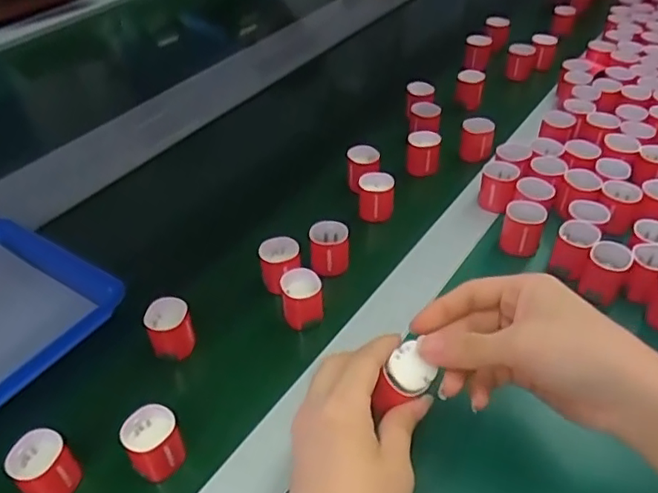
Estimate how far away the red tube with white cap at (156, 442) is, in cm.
35.4
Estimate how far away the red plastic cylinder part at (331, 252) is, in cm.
47.8
